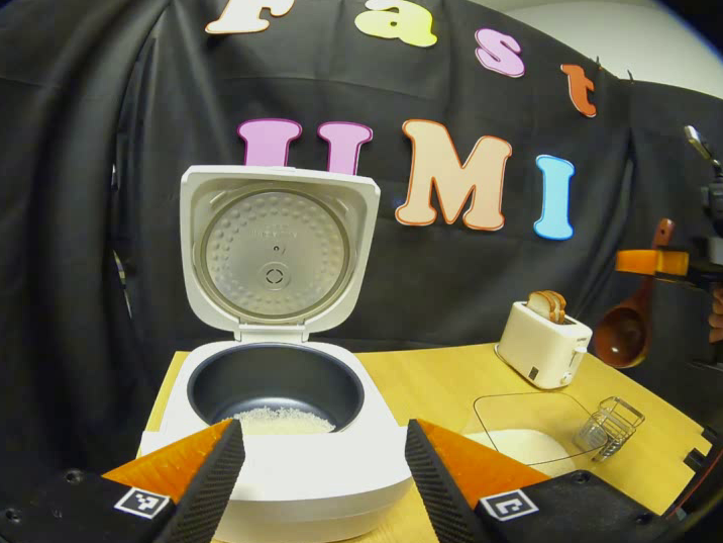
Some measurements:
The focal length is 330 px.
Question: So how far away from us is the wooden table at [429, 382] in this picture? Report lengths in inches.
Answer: That's 23.9 in.

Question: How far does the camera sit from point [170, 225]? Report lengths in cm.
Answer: I'd say 60.1 cm.

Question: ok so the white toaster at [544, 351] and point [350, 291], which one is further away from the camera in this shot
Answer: The white toaster at [544, 351], it's more distant.

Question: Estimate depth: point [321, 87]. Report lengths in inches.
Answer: About 25.2 in from the camera.

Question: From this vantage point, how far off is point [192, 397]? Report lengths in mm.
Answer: Approximately 263 mm.

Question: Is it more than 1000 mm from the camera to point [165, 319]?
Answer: no

